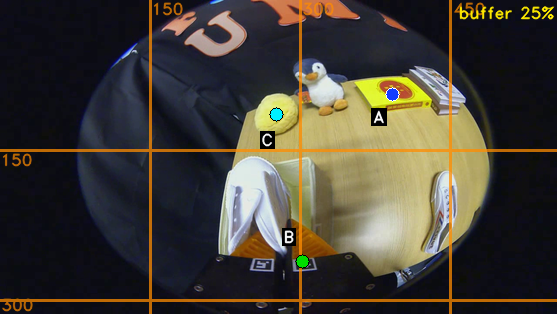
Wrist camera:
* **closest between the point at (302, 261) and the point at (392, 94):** the point at (302, 261)
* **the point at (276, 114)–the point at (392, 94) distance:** 16.2 in
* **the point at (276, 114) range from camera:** 17.0 in
